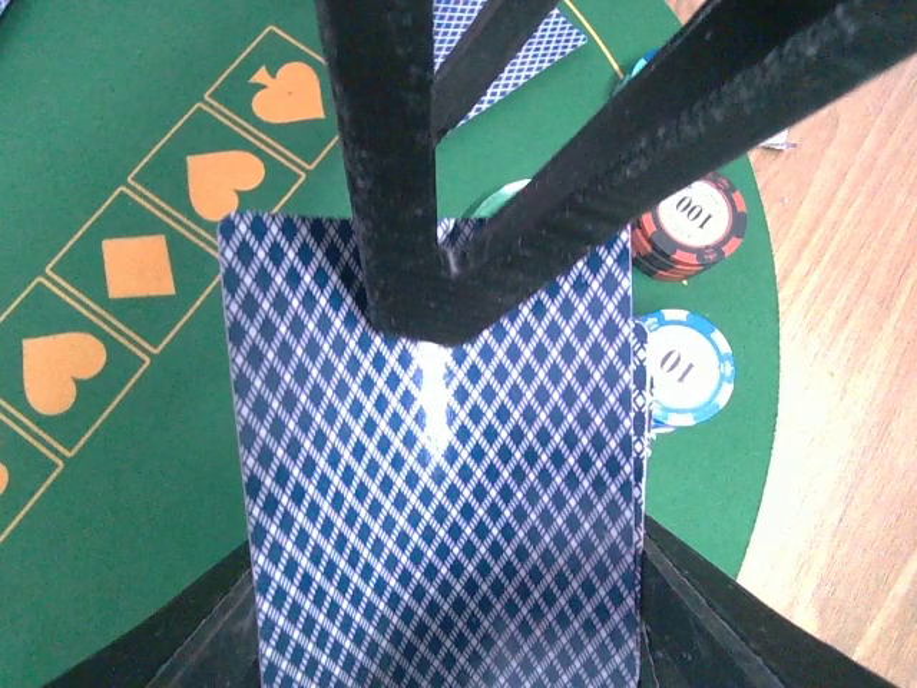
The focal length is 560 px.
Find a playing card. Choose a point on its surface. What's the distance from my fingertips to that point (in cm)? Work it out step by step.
Where the fingertips would meet: at (460, 551), depth ≈ 9.5 cm
Playing card: at (440, 493), depth ≈ 7.9 cm
Ahead = object depth − fingertip depth = 7.9 − 9.5 = -1.6 cm
Right of the fingertips ≈ -0.3 cm
Down from the fingertips ≈ -1.4 cm
Total distance = √(ahead² + right² + down²) = √((-1.6)² + (-0.3)² + (-1.4)²) = 2.1 cm
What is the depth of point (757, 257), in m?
0.219
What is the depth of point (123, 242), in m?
0.212
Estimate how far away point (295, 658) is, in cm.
7.7
